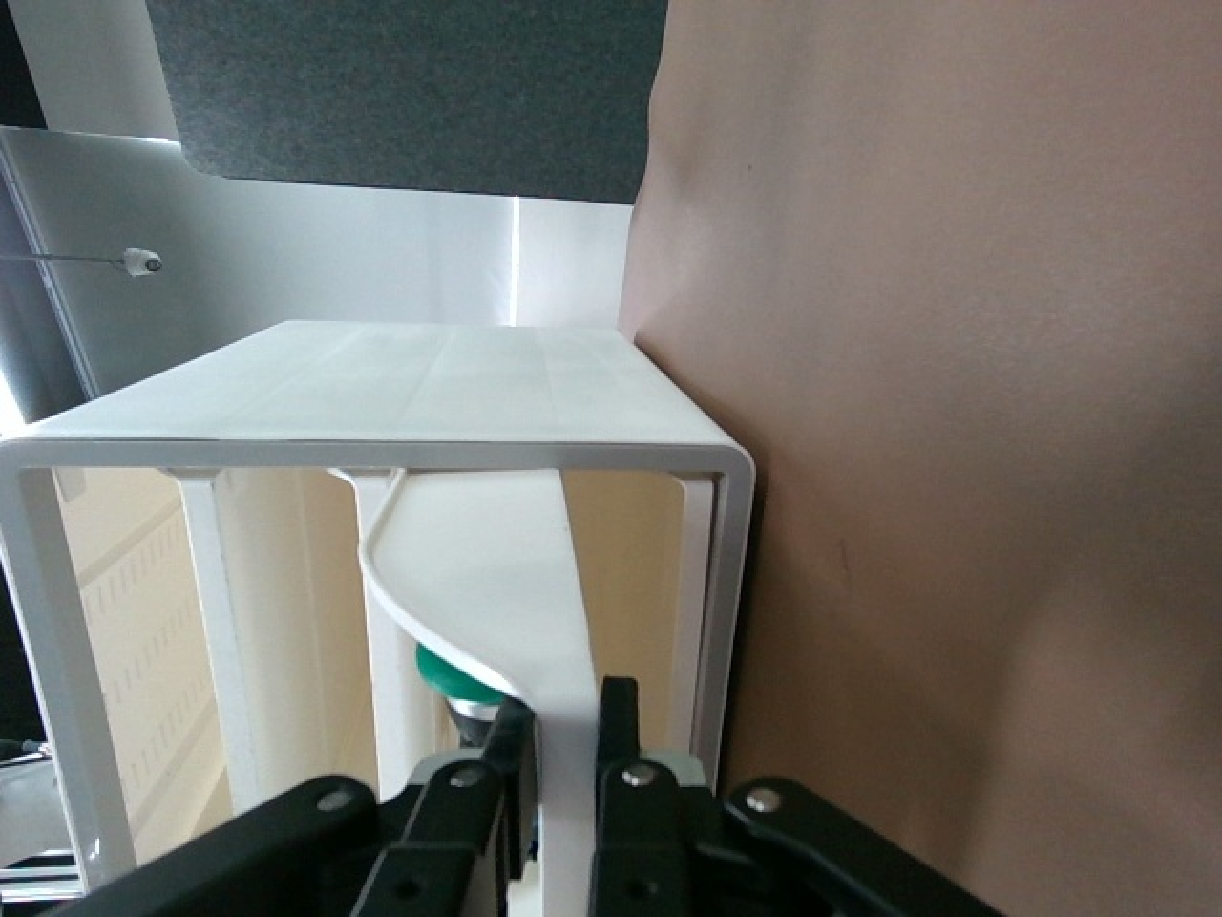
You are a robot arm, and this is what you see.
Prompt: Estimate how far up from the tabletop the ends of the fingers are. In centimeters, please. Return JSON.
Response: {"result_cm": 9.0}

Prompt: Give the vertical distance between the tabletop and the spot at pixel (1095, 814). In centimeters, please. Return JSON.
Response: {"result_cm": 0.0}

